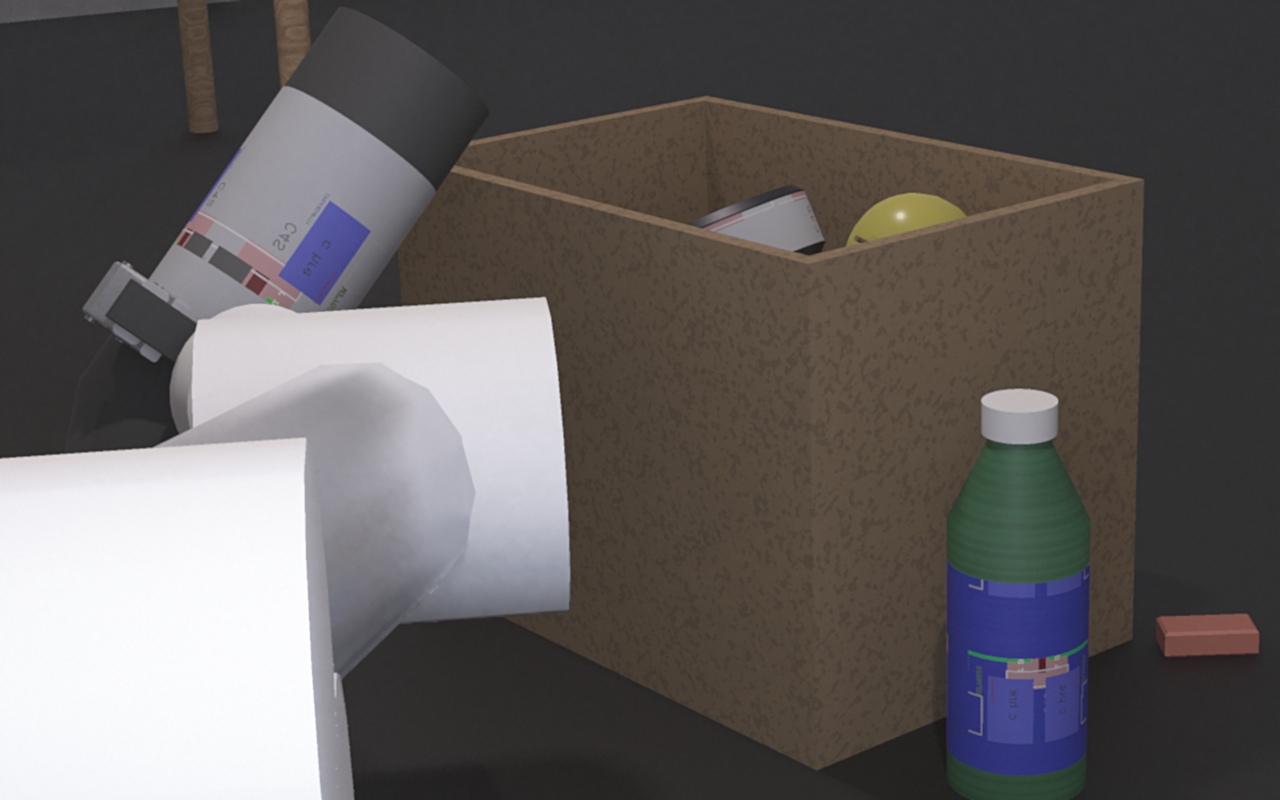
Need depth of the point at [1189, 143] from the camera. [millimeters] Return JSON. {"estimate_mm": 2170}
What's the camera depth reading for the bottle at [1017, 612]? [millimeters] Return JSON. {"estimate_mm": 959}
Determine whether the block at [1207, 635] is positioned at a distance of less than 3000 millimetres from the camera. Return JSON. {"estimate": true}
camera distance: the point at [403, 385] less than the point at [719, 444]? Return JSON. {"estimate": true}
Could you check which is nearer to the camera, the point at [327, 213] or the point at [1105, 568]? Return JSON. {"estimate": "point at [327, 213]"}
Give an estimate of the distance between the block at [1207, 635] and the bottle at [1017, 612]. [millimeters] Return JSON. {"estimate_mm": 193}
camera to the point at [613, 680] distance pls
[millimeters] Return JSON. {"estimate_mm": 1119}
